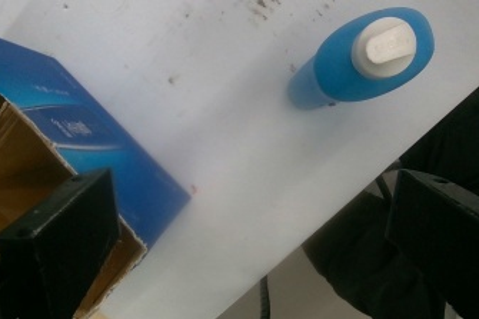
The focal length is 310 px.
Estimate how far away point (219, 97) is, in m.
0.37
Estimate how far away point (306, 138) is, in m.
0.37
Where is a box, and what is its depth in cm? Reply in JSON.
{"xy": [17, 132], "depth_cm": 27.0}
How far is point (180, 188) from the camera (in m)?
0.39
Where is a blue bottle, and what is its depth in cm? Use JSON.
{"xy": [373, 53], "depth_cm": 17.2}
